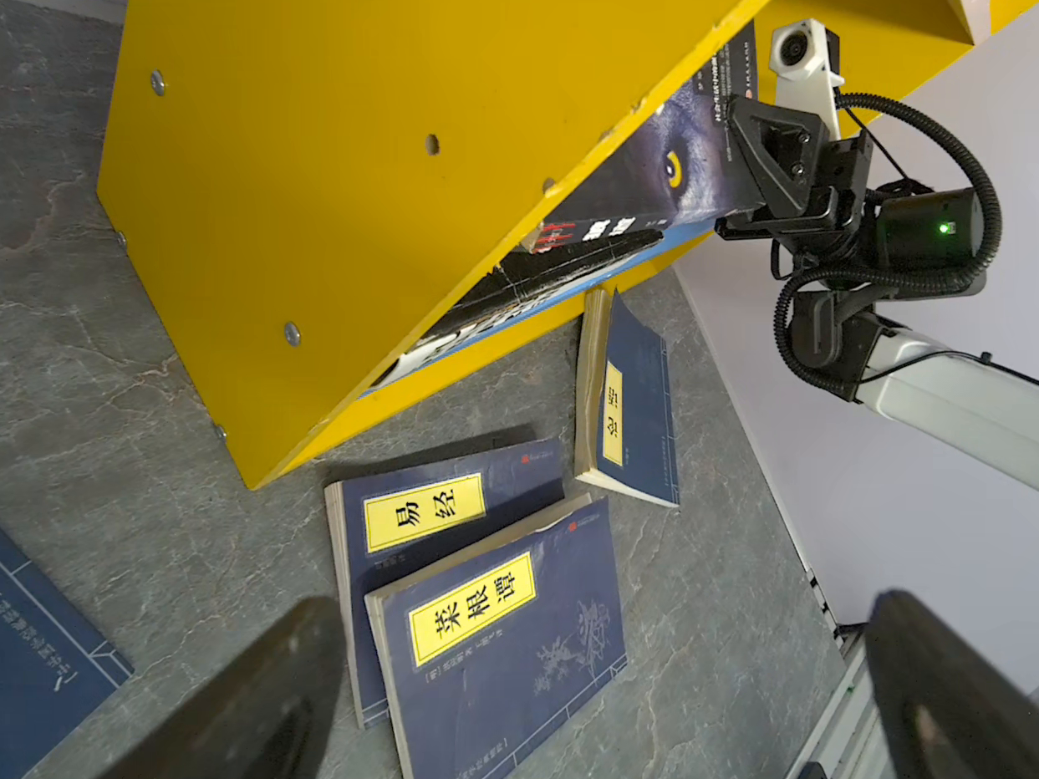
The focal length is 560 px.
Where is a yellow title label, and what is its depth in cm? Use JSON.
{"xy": [471, 607], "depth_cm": 36.7}
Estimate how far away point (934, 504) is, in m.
0.644
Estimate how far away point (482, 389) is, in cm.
48.6
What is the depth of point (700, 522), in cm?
59.5
